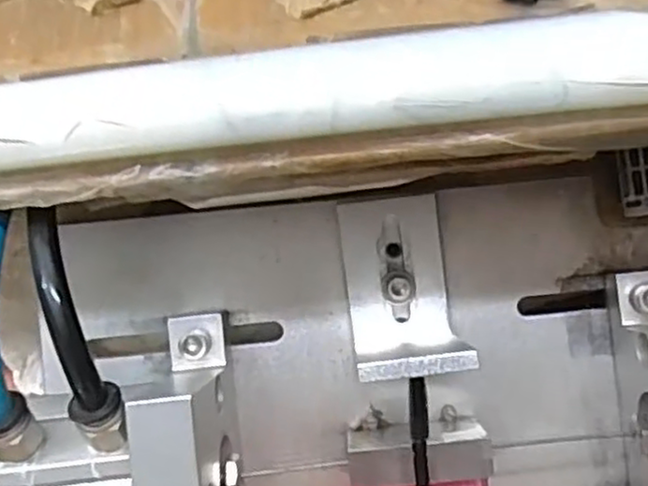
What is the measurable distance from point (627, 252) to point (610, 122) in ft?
0.32

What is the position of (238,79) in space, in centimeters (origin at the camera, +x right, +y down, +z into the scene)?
(-2.3, -4.4, 18.9)

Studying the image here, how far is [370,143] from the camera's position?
0.628 ft

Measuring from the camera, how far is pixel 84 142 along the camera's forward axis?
0.621ft

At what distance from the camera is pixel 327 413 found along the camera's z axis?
271mm

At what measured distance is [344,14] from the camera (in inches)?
8.16

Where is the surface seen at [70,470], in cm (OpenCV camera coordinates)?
(-7.6, 6.8, 21.6)

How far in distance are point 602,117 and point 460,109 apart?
4.1 cm

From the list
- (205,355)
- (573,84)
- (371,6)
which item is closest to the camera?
(573,84)

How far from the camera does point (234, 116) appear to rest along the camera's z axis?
18.6 cm

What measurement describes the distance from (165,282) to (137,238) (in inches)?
0.80

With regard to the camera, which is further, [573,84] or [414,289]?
[414,289]

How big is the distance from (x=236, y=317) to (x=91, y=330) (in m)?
0.06

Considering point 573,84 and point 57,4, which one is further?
point 57,4

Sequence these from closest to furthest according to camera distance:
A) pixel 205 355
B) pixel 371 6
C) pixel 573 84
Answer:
pixel 573 84, pixel 371 6, pixel 205 355

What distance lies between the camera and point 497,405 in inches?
10.62

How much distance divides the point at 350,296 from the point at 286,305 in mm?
26

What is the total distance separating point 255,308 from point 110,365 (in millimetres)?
57

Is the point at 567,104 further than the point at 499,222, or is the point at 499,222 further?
the point at 499,222

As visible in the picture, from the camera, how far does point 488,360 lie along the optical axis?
269 mm

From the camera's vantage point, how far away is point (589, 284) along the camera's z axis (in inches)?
10.51

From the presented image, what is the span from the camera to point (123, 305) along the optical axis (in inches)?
10.82

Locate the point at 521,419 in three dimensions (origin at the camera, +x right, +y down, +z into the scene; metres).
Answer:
(0.077, 0.069, 0.269)
